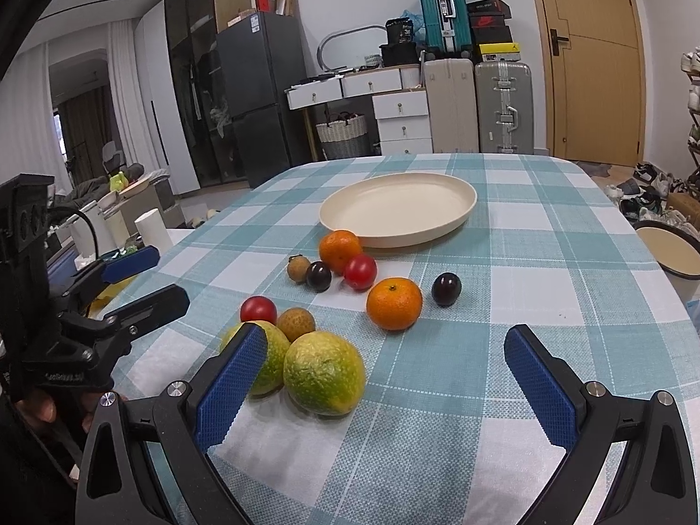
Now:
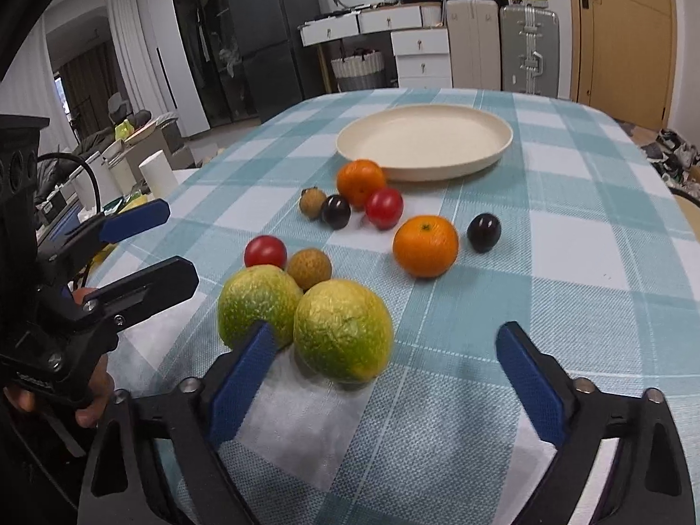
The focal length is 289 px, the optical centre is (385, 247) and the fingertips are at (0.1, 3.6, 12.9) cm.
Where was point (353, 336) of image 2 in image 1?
[330, 374]
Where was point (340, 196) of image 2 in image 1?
[322, 263]
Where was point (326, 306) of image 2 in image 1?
[309, 351]
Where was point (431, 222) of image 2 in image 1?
[397, 283]
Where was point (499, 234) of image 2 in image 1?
[459, 289]
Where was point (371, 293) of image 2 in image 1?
[347, 343]
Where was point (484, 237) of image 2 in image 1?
[446, 294]
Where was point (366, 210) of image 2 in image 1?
[345, 275]
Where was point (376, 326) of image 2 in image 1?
[349, 366]
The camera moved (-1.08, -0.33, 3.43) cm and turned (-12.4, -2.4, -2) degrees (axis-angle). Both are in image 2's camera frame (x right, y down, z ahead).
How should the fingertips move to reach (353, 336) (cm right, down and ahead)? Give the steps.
Same point in image 1: (330, 374)
Lens distortion: too large to triangulate
Estimated depth ≈ 11.6 cm
Right of the camera ≈ -1.4 cm
Down from the camera ≈ 3.7 cm
Offset = (right, down, depth) - fingertips = (-1.4, 3.7, 11.6) - (0.1, 3.6, 12.9) = (-1.5, 0.1, -1.3) cm
Would the fingertips close on that exact spot? yes
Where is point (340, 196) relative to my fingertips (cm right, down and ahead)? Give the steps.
Same point in image 1: (322, 263)
Lens distortion: small
Corrected for the turn = (322, 263) rotated by (12.4, 2.4, 2) degrees = (335, 198)
Disparity in x = 335 - 340 = -5 px, too small to triangulate
Estimated depth ≈ 23.1 cm
Right of the camera = (x - centre x) * depth / focal length = (340 - 385) * 23.1 / 289 = -3.6 cm
Down from the camera = (y - centre y) * depth / focal length = (196 - 247) * 23.1 / 289 = -4.1 cm
Offset = (right, down, depth) - fingertips = (-3.6, -4.1, 23.1) - (0.1, 3.6, 12.9) = (-3.7, -7.7, 10.2) cm
Would the fingertips close on that exact spot? no
